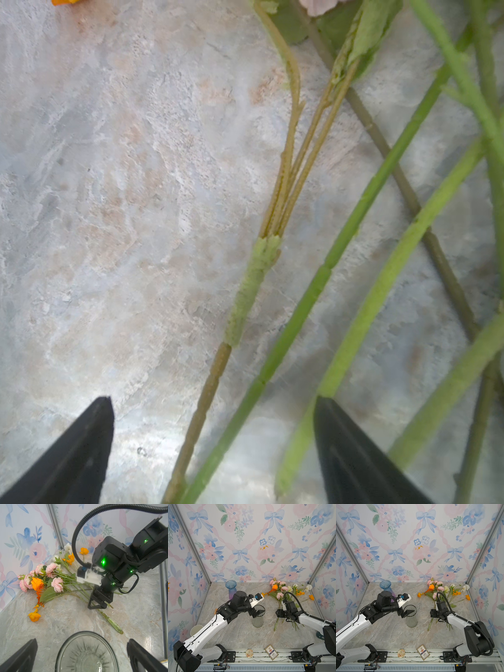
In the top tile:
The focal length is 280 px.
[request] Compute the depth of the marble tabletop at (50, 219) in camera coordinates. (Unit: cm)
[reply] 17.2 cm
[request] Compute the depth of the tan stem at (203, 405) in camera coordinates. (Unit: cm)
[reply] 14.2 cm
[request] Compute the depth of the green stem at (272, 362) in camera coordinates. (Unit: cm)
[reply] 13.8 cm
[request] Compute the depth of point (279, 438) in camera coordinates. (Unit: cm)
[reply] 13.6 cm
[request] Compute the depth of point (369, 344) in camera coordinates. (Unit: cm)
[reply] 13.6 cm
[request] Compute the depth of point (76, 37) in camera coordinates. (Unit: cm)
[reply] 18.8 cm
